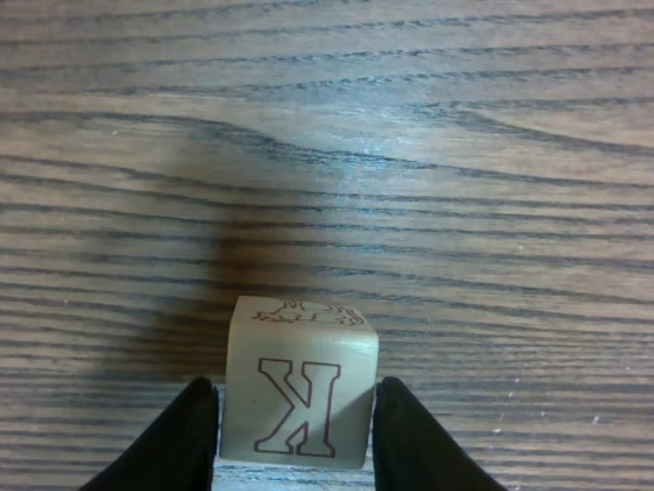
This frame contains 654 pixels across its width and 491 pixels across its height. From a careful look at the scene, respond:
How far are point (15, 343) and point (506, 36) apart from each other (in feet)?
0.495

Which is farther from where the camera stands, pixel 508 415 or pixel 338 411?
pixel 508 415

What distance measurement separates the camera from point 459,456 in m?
0.065

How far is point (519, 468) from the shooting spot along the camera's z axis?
0.420ft

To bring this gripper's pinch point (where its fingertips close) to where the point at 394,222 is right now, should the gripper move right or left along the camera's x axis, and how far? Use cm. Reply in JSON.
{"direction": "right", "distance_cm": 2.6}

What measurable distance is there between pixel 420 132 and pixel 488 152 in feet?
0.062

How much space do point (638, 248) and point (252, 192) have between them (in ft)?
0.347

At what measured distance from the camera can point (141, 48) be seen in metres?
0.107

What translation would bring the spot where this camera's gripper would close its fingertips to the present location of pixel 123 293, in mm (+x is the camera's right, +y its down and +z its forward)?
(-44, -21, 16)

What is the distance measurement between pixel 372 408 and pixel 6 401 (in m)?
0.096

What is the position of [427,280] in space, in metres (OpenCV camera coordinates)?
(0.026, 0.009, 0.121)

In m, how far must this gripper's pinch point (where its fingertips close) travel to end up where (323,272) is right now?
0.036

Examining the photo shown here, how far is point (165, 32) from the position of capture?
108 millimetres

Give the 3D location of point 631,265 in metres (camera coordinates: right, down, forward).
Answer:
(0.083, 0.005, 0.127)

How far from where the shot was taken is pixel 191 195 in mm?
112

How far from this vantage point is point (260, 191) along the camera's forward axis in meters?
0.114

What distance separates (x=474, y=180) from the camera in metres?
0.120

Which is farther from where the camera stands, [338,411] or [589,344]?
[589,344]

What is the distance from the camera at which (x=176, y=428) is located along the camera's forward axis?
0.069m

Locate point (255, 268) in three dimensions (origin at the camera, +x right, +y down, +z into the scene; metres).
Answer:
(-0.019, 0.006, 0.115)

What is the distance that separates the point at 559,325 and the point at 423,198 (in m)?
0.052

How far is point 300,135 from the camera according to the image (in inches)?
4.48

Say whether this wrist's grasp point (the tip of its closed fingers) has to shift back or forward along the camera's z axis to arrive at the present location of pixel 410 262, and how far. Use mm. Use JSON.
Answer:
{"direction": "forward", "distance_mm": 25}

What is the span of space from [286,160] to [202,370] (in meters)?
0.060
